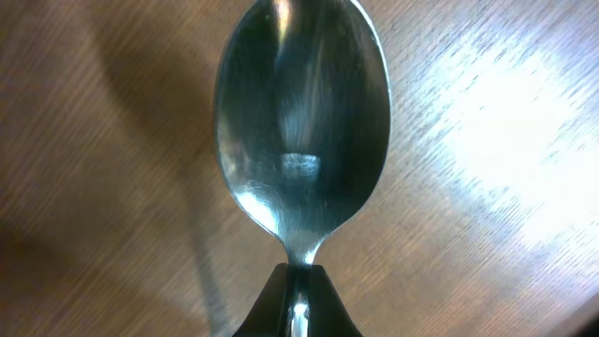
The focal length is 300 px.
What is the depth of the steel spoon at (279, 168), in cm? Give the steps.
Actual span ≈ 4.6 cm
Edge pixels: (221, 168), (381, 168)
Apparent span = 381 - 221 = 160 px
Distance from the camera = focal length × actual span / apparent span = 300 × 4.6 / 160 = 8.6 cm
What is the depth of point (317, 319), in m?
0.061
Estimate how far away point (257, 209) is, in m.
0.089
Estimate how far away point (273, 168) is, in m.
0.086
